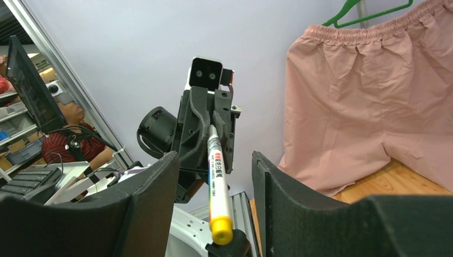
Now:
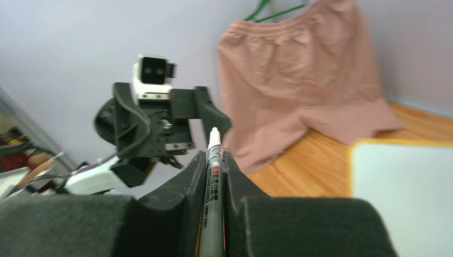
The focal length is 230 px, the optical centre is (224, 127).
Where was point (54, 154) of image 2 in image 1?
[116, 149]
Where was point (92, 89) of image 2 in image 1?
[155, 91]
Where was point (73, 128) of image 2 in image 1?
[134, 127]
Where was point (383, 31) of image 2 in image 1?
out of view
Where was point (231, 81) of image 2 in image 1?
[299, 94]
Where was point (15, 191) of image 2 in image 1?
[80, 180]
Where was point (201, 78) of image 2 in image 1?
[265, 88]
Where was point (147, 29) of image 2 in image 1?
[213, 34]
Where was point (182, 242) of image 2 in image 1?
on the gripper
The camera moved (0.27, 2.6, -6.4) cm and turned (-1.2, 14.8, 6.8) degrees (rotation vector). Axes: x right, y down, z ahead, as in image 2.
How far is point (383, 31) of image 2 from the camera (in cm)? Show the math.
Same point in image 1: out of view, so can't triangulate
Depth ≈ 68.4 cm
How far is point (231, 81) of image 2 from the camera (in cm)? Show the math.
Same point in image 1: (299, 94)
Lens distortion: small
Without the rotation = (299, 94) rotated by (1.2, -14.8, -6.8) degrees = (233, 86)
Shift in y = 86 - 81 = 5 px, too small to triangulate
Depth ≈ 73.8 cm
